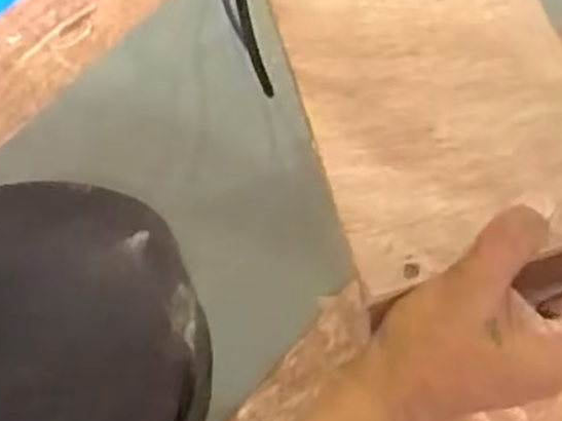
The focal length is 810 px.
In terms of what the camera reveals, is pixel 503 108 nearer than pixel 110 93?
Yes

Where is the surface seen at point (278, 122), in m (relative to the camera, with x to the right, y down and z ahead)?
(-0.002, -0.074, 0.679)

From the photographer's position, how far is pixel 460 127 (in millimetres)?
415

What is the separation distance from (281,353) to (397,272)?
0.780ft

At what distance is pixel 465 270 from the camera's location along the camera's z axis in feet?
1.206

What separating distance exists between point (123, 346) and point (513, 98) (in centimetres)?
25.0

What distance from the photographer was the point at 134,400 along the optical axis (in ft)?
0.903

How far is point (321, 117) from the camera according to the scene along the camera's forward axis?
426mm

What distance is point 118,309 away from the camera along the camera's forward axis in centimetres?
27.4

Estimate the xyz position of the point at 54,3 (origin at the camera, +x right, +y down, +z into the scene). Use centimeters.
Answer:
(-21.2, -19.5, 76.3)

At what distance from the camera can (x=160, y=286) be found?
0.288 m

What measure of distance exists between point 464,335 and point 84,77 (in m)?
0.478

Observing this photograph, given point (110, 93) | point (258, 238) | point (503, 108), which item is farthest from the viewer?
point (110, 93)

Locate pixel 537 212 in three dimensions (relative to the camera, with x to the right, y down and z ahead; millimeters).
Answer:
(121, 1, 376)

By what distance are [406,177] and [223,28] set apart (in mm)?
356

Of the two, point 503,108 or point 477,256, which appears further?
point 503,108

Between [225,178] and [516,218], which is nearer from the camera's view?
[516,218]

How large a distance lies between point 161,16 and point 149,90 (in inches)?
3.02

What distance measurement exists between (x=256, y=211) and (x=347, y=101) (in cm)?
24.0

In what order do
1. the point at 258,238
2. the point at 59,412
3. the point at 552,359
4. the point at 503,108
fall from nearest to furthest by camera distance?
the point at 59,412 < the point at 552,359 < the point at 503,108 < the point at 258,238

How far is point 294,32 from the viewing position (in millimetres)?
451

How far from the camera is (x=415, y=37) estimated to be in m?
0.441

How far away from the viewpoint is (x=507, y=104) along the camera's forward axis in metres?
0.418
